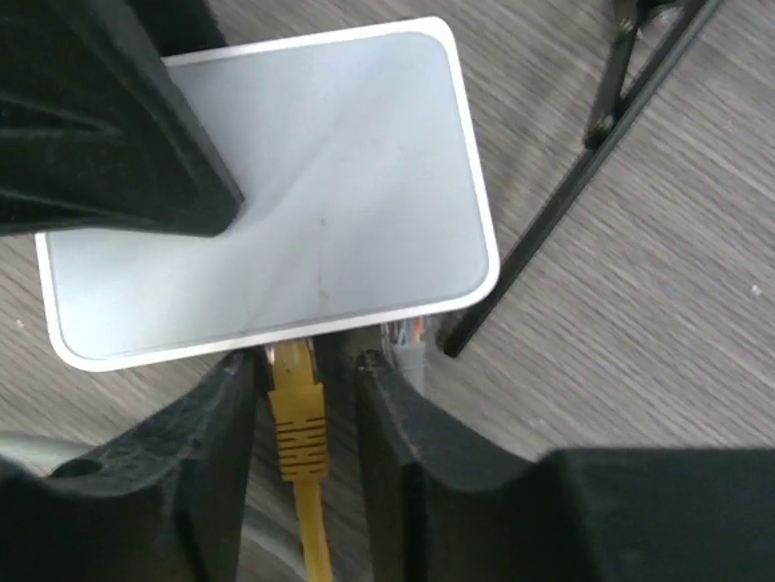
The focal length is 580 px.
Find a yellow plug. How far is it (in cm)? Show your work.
Position in the image: (298, 392)
Opposite edges: (282, 475), (326, 472)
Apparent size = sqrt((326 - 282)^2 + (475 - 472)^2) = 44 px
Real size ≈ 1.0 cm
Depth = focal length * real size / apparent size = 580 * 1.0 / 44 = 13.2 cm
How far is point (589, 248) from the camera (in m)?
0.158
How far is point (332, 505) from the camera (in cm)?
15.2
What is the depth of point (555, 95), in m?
0.160
